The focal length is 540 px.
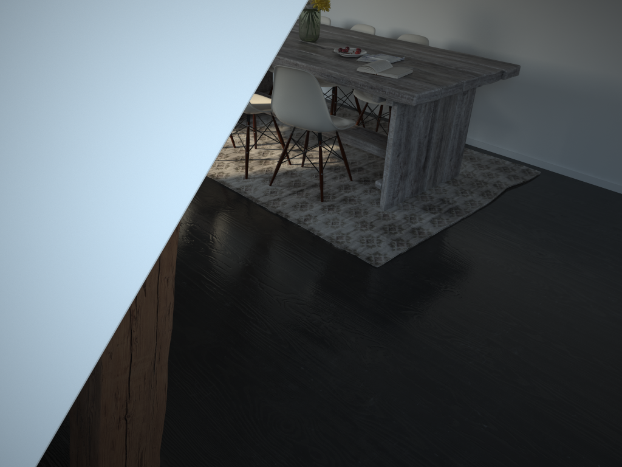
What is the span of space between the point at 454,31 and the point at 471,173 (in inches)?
46.0

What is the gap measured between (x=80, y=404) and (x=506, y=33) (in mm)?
3773

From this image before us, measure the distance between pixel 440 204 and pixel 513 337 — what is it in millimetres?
1229

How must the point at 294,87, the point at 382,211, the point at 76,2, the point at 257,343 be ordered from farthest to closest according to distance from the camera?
the point at 382,211 > the point at 294,87 > the point at 257,343 > the point at 76,2

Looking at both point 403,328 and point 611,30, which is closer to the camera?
point 403,328

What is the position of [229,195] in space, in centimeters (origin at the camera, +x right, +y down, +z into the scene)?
(-51, -23, 333)

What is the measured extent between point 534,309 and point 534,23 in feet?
7.34

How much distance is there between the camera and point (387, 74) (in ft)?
9.50

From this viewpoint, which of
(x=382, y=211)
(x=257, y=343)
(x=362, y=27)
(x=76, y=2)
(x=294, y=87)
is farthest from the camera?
(x=362, y=27)

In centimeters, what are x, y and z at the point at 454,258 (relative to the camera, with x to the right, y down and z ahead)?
(75, 13, 282)

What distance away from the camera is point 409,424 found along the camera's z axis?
6.09ft

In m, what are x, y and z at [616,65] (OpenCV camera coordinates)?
(1.94, -1.07, 3.43)

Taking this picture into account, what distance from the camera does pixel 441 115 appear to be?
10.7 feet

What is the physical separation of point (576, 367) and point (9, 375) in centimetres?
228

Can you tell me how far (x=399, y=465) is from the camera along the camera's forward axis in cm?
171

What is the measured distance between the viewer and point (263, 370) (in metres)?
2.05

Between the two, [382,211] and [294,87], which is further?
[382,211]

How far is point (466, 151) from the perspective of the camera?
419cm

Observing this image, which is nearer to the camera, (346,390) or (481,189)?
(346,390)

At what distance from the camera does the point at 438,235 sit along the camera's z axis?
3019 millimetres

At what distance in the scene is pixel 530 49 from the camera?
3773 mm

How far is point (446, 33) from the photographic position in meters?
4.18

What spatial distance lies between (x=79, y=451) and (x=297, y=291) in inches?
55.5
